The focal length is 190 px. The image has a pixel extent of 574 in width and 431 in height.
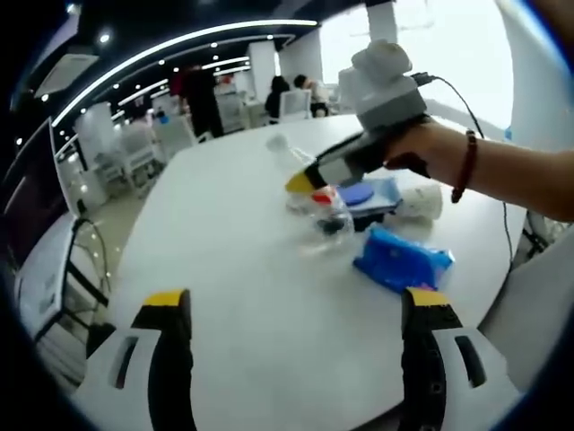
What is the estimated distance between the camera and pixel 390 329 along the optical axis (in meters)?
0.17

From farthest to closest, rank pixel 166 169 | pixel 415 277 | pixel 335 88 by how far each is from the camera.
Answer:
pixel 335 88, pixel 166 169, pixel 415 277

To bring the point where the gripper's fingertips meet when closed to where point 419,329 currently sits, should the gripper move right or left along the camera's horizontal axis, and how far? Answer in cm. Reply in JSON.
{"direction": "right", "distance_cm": 5.8}

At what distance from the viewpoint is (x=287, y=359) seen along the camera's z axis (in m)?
0.16

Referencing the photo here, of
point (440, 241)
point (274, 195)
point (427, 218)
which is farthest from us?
point (274, 195)

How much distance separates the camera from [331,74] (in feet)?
11.12

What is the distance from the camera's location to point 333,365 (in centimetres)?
14.8

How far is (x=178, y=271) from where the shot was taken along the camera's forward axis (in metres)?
0.27

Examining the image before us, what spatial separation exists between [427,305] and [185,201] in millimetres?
519

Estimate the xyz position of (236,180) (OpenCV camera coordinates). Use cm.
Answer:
(-15.7, -8.0, 49.6)

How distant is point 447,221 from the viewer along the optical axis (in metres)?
0.29

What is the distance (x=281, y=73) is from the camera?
15.662ft

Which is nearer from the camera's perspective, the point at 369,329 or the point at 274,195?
the point at 369,329

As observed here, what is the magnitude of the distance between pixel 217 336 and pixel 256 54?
605.6 cm

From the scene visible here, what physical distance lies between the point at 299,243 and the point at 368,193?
160 millimetres

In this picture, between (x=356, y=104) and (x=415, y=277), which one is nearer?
(x=356, y=104)

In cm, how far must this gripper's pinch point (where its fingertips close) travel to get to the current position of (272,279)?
13.5

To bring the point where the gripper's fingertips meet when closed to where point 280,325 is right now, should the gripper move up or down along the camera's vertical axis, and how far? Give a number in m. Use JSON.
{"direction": "down", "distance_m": 0.084}

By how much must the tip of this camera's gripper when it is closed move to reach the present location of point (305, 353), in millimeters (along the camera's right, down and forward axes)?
(15, 104, 40)

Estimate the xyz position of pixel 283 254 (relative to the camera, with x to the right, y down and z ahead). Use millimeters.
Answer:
(-16, 66, 282)

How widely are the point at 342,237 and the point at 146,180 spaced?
3.07m

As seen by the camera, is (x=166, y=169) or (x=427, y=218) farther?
(x=166, y=169)

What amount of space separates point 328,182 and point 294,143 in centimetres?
57.6

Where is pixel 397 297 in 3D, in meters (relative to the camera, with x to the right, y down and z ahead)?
(0.133, 0.112, 0.200)

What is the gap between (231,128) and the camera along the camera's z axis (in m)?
2.80

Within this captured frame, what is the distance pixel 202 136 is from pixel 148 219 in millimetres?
2046

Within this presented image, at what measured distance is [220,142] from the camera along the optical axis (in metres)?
0.88
